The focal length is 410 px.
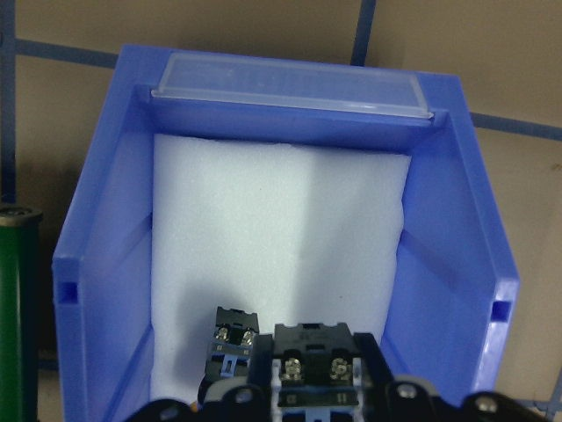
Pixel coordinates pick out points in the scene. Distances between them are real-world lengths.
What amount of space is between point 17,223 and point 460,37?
31.1 centimetres

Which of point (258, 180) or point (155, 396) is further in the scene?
point (155, 396)

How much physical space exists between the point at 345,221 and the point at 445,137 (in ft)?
0.283

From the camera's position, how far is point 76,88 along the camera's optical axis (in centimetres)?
27.6

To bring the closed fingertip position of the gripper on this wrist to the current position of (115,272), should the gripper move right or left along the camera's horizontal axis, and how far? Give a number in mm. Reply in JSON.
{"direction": "left", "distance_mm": 99}

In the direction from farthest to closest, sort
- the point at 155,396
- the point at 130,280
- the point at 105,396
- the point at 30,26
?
the point at 155,396 > the point at 30,26 > the point at 130,280 > the point at 105,396

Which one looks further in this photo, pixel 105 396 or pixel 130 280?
pixel 130 280

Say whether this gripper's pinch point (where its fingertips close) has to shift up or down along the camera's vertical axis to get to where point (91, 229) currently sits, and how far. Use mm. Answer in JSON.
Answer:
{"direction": "up", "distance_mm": 51}

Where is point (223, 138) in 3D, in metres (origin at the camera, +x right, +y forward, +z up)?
(-0.041, 0.267, 0.046)

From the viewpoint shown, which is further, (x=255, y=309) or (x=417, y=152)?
(x=255, y=309)

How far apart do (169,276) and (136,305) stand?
0.035m

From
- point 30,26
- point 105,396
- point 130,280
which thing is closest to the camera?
point 105,396

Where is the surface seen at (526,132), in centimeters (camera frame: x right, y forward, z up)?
(18.2, 30.6, 5.8)

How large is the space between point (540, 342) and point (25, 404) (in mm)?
402

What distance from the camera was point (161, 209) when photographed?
27.1 centimetres

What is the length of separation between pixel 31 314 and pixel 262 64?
0.208 m

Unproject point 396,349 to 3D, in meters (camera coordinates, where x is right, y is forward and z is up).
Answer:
(0.078, 0.287, -0.100)

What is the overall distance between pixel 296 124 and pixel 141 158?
9.3 cm

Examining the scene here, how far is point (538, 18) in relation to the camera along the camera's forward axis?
28.8 centimetres

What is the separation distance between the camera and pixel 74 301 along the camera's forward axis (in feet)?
0.555

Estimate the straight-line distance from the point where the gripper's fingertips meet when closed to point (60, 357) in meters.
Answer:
0.109

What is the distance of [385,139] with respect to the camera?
0.841ft

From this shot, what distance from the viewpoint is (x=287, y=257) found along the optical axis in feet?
0.939

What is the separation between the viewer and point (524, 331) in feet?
1.145

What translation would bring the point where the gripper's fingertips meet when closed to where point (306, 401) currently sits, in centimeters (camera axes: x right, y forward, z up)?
(-0.4, -3.4, 0.0)

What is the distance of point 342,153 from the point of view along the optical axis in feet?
0.892

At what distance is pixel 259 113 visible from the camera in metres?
0.229
